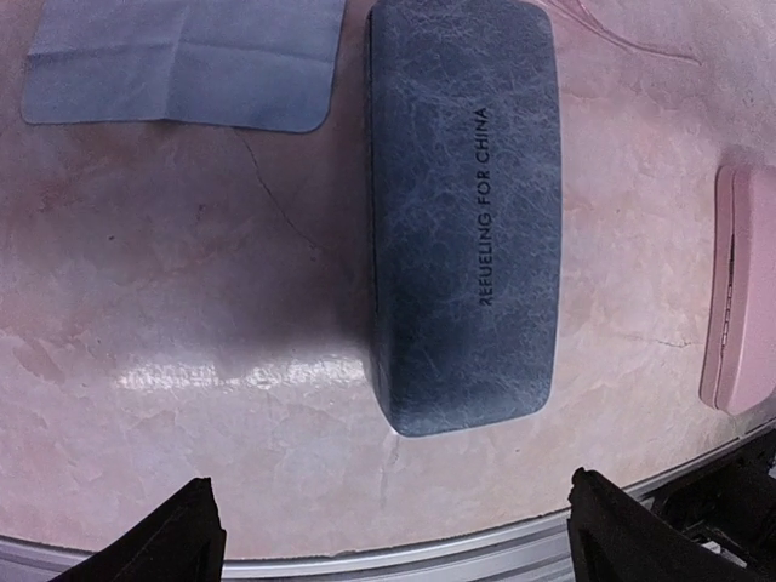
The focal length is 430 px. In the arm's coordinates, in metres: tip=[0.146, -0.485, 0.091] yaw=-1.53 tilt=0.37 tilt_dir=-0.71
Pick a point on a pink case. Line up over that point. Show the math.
Pink case: at (740, 366)
Going straight down, the gripper lands at: (341, 379)
Gap right in the picture ≈ 0.237 m
Gap up in the picture ≈ -0.022 m (as if seen from straight overhead; perspective puts the point's pixel above the landing spot)
Picture right, in the arm's axes = (cos(yaw), sin(yaw)) = (cos(-1.53), sin(-1.53)) = (0.041, -0.999)
Picture up, in the arm's axes = (-sin(yaw), cos(yaw)) = (0.999, 0.041)
Move = gap right × picture right + gap up × picture up = 0.237 × (0.041, -0.999) + (-0.022) × (0.999, 0.041) = (-0.012, -0.238) m
New position = tip + move = (0.146, -0.485) + (-0.012, -0.238) = (0.134, -0.723) m
Length of the move = √((-0.012)² + (-0.238)²) = 0.238 m
Lined up before the move (within 0.02 m)? 0.238 ≥ 0.02, so no
